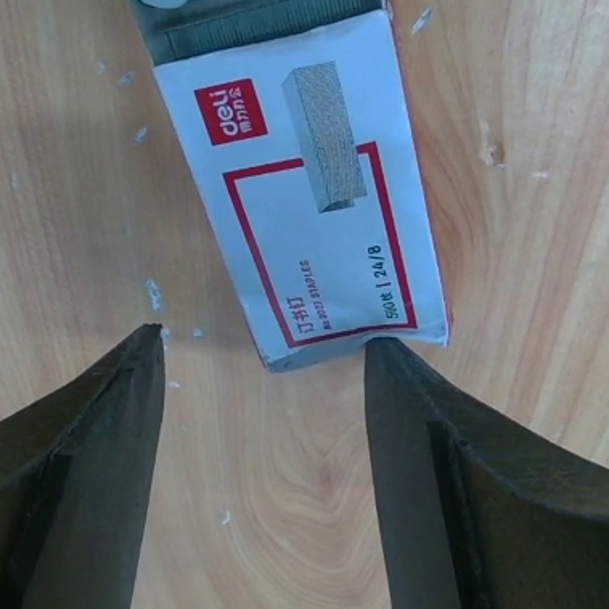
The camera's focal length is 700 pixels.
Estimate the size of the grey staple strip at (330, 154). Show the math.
Physical size: about 2.5 cm
Edge pixels: (306, 66), (345, 206)
Size in pixels = sqrt((345 - 306)^2 + (206 - 66)^2) = 145 px
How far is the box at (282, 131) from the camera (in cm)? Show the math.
Physical size: about 3.7 cm
Edge pixels: (183, 150), (406, 109)
Size in pixels = sqrt((406 - 183)^2 + (150 - 109)^2) = 227 px
Distance = focal length * physical size / size in pixels = 700 * 3.7 / 227 = 11.4 cm
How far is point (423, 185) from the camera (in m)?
0.130
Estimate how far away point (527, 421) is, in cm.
16.1
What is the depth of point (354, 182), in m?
0.118
